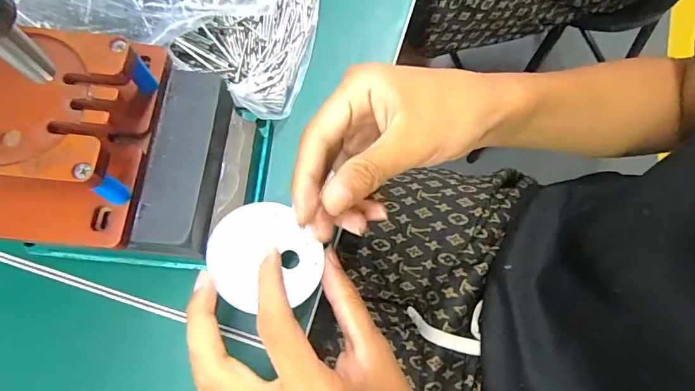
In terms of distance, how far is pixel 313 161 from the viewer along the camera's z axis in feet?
0.713

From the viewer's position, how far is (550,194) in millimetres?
396

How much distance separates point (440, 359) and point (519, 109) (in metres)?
0.235

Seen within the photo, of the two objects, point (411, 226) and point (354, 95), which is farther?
point (411, 226)

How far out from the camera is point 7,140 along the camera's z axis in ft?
0.591

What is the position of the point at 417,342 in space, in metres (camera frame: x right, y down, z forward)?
(0.069, 0.146, 0.427)

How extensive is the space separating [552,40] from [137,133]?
0.775 meters

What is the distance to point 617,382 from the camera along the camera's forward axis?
26.2 centimetres

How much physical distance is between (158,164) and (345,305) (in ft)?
0.406

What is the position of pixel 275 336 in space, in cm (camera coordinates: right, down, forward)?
(-3.4, 6.6, 20.3)

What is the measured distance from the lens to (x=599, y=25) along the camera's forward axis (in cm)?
69.1

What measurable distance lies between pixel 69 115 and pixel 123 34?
12.0cm

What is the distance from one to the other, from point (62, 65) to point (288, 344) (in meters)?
0.161

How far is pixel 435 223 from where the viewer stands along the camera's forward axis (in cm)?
43.9

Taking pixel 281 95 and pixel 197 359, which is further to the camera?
pixel 281 95

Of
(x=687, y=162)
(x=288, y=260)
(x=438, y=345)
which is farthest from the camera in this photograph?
(x=438, y=345)

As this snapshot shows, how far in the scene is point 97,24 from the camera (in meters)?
0.276

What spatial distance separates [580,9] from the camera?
655 millimetres

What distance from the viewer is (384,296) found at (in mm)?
470

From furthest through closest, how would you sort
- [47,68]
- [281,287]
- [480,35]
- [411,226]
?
[480,35]
[411,226]
[281,287]
[47,68]

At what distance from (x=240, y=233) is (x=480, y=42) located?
564 millimetres

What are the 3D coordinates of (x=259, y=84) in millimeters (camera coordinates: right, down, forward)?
(-60, -77, 298)

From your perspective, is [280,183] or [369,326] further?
[280,183]
